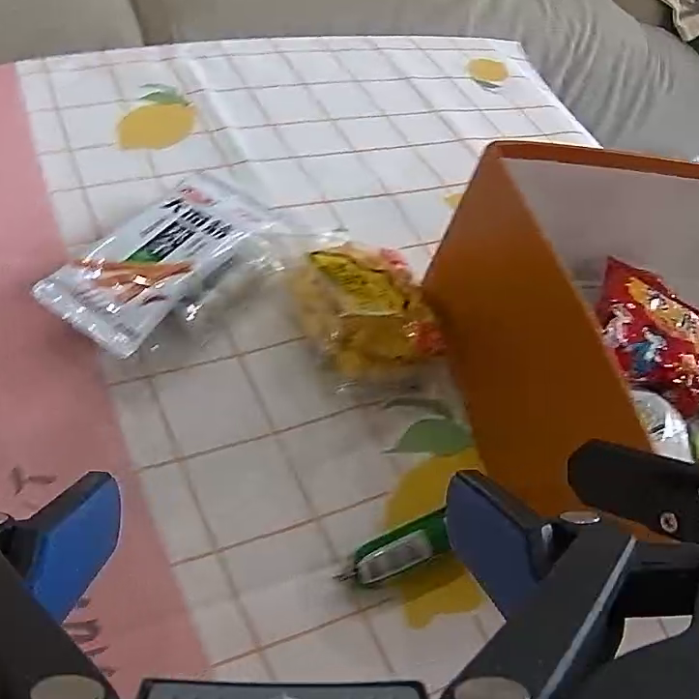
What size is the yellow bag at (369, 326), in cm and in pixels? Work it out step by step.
Actual size ≈ 8.4 cm
Edges: (331, 246), (398, 387)
Size in pixels = √((398 − 331)² + (387 − 246)²) = 156 px
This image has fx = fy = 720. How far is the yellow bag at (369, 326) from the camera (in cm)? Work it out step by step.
Distance from the camera = focal length × actual size ÷ size in pixels = 720 × 8.4 ÷ 156 = 38.8 cm
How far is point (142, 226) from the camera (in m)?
0.38
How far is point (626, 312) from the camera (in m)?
0.37
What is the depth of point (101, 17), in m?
0.59
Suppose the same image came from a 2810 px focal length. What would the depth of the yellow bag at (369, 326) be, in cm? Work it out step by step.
Distance from the camera = focal length × actual size ÷ size in pixels = 2810 × 8.4 ÷ 156 = 151.3 cm
